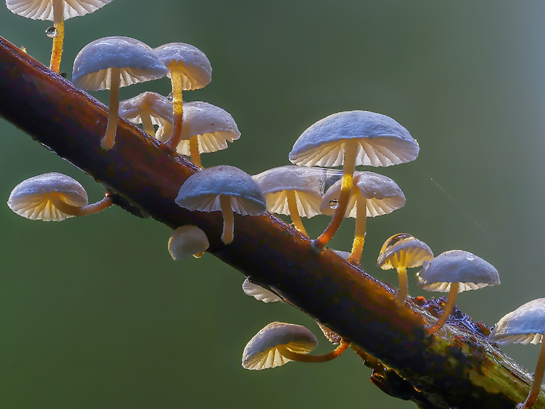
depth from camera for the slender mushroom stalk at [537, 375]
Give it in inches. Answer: About 2.3 inches.
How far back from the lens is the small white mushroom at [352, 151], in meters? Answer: About 0.055 meters.
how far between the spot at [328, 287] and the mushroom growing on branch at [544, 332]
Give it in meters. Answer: About 0.021 meters.
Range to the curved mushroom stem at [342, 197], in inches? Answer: About 2.2 inches.
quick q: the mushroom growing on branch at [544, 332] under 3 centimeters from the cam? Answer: No.
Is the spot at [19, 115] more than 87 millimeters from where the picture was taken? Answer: No.
